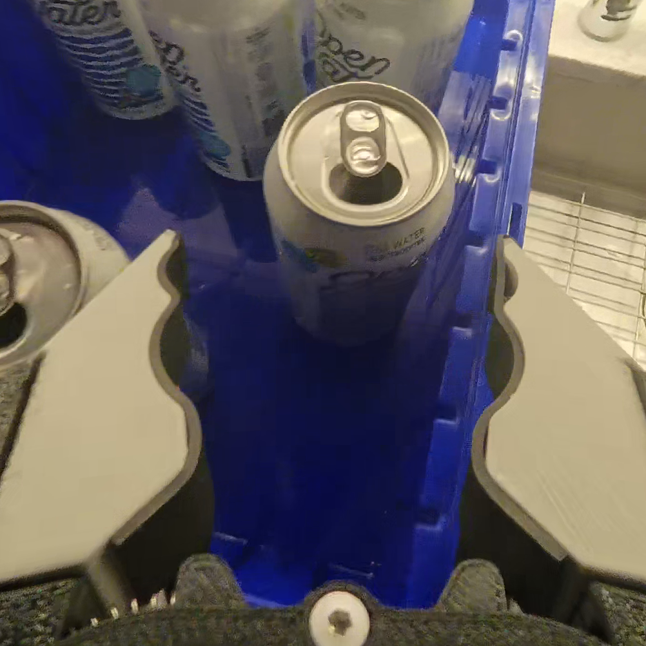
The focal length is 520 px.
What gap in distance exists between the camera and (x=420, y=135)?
166 millimetres

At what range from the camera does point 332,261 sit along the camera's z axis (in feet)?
0.554

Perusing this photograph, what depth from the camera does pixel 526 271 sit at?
0.115 m

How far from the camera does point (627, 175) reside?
0.554 m

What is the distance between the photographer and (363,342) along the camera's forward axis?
0.850 feet

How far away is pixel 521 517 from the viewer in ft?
0.221

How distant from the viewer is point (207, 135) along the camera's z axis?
258 mm

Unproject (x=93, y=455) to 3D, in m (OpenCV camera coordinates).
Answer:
(-0.032, 0.018, 0.076)

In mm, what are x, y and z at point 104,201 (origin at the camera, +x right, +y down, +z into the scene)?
(-123, -71, 298)

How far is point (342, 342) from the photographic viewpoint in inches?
9.98

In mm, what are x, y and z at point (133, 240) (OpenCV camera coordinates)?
(-104, -47, 290)

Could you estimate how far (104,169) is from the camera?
304 mm
